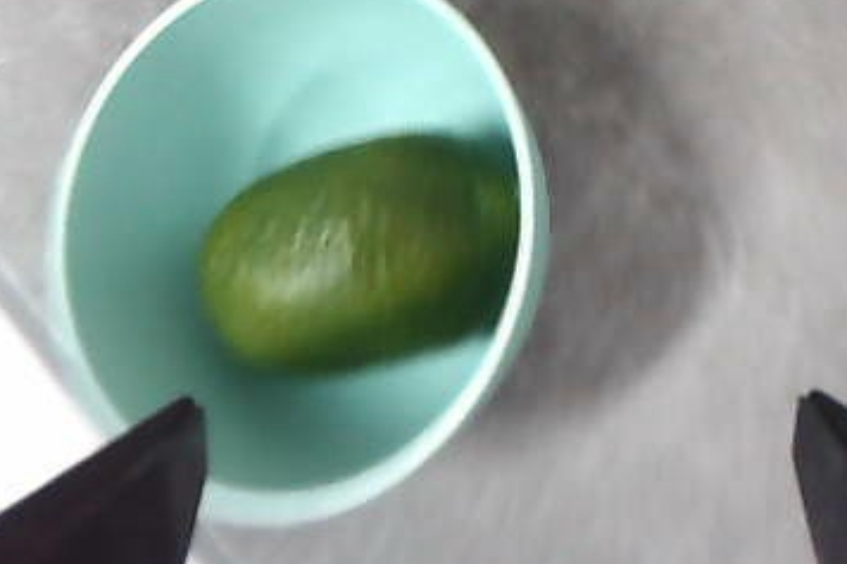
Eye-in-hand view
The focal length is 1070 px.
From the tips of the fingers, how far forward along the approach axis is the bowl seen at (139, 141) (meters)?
0.144 meters.
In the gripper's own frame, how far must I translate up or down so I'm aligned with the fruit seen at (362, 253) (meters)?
0.028 meters down.
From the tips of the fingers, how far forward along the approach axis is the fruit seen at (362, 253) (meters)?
0.106 meters.
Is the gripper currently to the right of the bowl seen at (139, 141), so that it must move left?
Yes.
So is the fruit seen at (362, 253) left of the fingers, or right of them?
Left.
